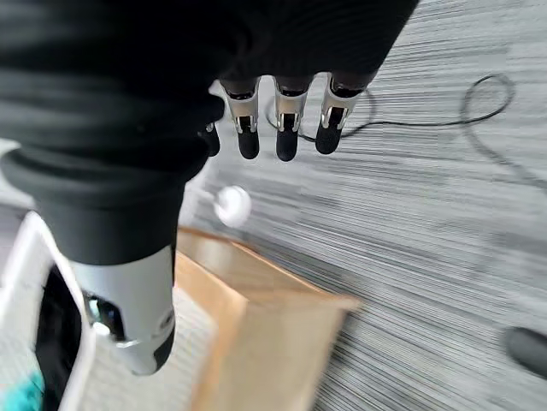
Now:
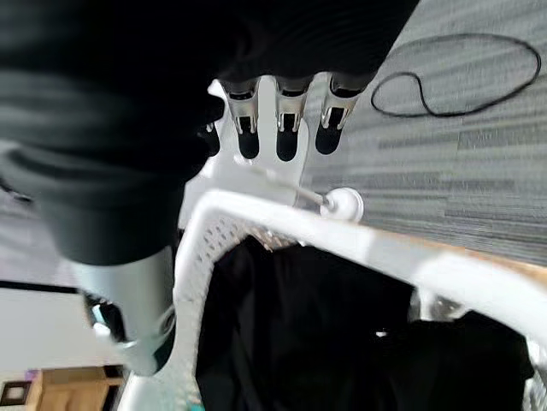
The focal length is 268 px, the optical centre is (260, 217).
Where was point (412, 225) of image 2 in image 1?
[277, 223]
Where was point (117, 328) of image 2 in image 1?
on the gripper
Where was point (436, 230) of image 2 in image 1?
[291, 229]
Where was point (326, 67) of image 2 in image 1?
on the gripper
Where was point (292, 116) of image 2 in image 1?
on the gripper
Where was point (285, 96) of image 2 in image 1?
on the gripper
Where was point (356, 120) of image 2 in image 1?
hidden
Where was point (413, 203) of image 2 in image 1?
[280, 205]
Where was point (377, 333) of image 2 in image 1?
hidden
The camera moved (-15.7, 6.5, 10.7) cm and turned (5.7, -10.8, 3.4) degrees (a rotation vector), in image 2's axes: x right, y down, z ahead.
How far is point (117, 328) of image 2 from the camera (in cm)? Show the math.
Match in image 1: it moves with the camera, so can't triangulate
Estimated depth ≈ 6.8 cm
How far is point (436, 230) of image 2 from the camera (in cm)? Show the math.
Match in image 1: (291, 229)
Lens distortion: small
Without the rotation = (291, 229) rotated by (-5.7, 10.8, -3.4) degrees = (346, 254)
Disparity in x = 346 − 436 = -90 px
Pixels from centre = 346 − 260 = 86 px
Depth = (focal length × move right − pixels from centre × move ahead) ÷ disparity = (268 × (-15.7) − 86 × 10.7) ÷ (-90) = (-4207.6 − 920.2) ÷ (-90) = -5127.8 ÷ (-90) = 57.0 cm
